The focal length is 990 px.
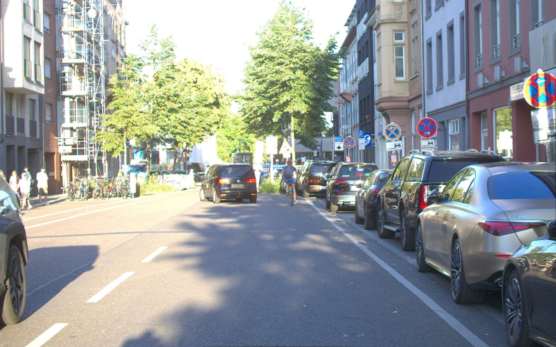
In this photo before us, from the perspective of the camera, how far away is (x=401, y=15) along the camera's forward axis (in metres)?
46.3

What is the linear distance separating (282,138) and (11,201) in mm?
47655

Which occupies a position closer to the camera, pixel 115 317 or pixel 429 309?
pixel 115 317

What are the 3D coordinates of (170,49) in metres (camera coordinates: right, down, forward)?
(-7.13, -8.07, 66.70)

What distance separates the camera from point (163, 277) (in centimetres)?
1303

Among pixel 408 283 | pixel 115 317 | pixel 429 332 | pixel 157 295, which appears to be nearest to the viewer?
pixel 429 332

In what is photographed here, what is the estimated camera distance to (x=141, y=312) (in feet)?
32.8

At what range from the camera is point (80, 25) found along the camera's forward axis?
6386cm

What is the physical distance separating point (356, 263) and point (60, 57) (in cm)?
4991

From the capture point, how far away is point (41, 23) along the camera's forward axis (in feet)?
173

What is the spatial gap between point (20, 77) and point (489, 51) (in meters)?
27.6

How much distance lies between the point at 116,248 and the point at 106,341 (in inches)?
378

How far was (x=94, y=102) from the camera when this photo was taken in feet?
216

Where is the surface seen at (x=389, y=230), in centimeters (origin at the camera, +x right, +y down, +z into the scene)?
(234, 125, 2053)

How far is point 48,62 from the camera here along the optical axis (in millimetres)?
54864

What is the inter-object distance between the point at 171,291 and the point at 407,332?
364 centimetres

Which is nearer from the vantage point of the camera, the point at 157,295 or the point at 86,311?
the point at 86,311

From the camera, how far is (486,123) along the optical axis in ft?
105

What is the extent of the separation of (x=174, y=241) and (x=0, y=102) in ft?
103

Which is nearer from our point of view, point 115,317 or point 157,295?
point 115,317

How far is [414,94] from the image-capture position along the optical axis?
46.2 m

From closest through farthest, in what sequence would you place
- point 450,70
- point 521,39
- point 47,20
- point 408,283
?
point 408,283
point 521,39
point 450,70
point 47,20

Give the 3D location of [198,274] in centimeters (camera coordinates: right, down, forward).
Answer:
(-105, 140, 1338)
